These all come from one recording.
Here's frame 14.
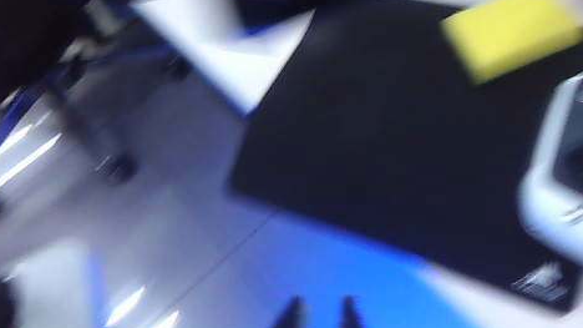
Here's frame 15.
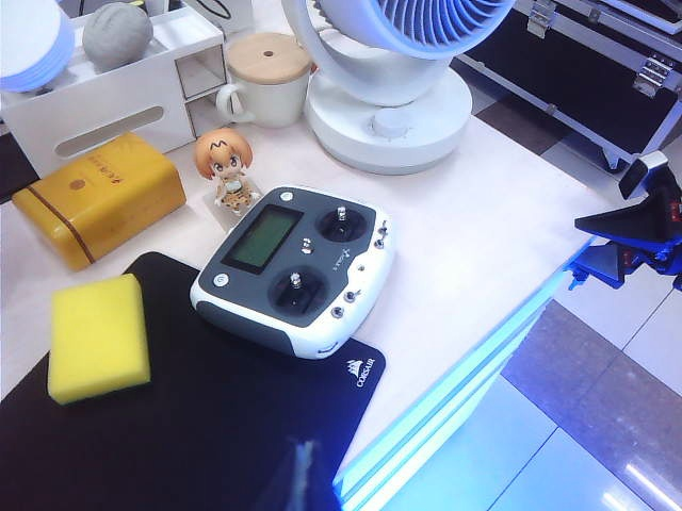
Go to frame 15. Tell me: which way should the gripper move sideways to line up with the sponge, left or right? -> left
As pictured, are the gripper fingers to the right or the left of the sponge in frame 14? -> left
